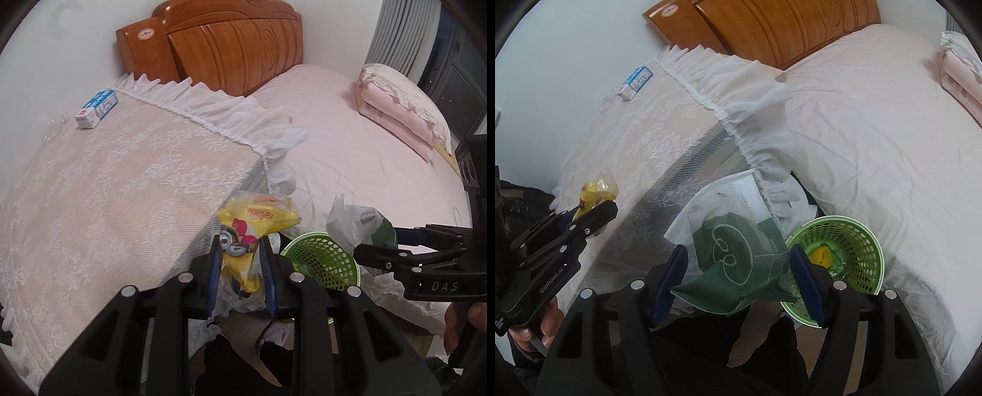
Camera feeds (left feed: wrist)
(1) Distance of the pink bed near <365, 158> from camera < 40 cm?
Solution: No.
